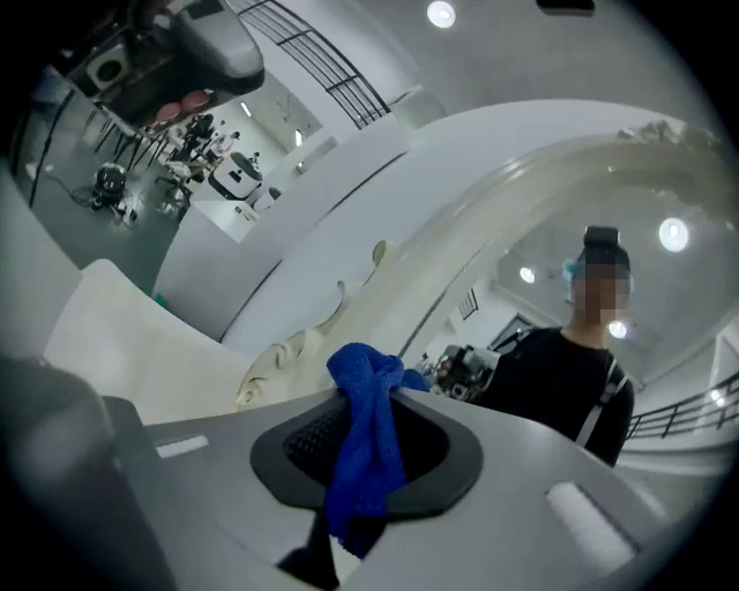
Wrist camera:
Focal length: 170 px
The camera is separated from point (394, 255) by 14.7 cm.
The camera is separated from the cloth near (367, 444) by 7.8 cm.
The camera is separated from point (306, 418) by 6.3 cm.
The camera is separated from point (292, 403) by 7.3 cm.
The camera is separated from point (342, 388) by 9.5 cm.
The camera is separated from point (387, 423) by 8.2 cm.
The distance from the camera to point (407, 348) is 12.8 cm.
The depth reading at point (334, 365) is 10.7 cm.
